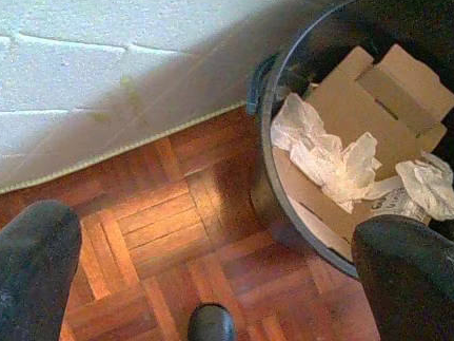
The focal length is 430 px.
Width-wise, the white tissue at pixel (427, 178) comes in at five centimetres.
